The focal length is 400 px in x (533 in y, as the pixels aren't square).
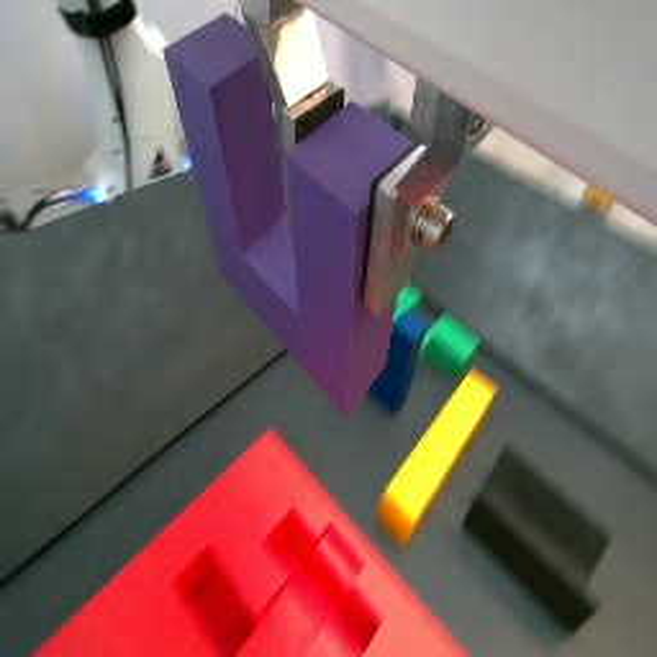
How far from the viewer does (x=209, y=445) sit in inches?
17.87

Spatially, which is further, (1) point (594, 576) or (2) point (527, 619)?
(1) point (594, 576)

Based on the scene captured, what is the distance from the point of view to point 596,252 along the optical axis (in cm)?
56.7

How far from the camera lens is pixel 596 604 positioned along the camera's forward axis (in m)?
0.35

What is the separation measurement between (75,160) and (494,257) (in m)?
0.78

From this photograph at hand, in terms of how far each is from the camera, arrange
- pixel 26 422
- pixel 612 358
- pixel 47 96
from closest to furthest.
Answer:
pixel 26 422, pixel 612 358, pixel 47 96

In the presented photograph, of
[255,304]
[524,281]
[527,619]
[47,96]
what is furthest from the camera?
[47,96]

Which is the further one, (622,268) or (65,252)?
(622,268)

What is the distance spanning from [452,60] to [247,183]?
0.12 meters

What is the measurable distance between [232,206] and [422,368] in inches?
17.49

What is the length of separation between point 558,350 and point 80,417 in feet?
1.97

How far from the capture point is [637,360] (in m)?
0.53

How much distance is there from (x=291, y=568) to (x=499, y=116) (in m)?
0.37

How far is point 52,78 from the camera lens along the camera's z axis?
2.294ft

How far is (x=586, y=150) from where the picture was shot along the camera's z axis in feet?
0.20

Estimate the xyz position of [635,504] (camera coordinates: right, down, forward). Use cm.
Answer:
(37.8, 15.6, 47.9)

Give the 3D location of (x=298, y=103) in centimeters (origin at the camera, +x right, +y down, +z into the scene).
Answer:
(-0.7, -5.4, 12.7)

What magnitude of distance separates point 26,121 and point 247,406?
0.58 meters

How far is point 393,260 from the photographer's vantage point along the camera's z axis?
0.13m

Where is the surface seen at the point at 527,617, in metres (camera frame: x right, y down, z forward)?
(0.200, 0.208, 0.386)

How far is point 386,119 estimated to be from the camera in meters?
0.73

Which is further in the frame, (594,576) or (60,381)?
(594,576)

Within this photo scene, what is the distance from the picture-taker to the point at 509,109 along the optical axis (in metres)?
0.07
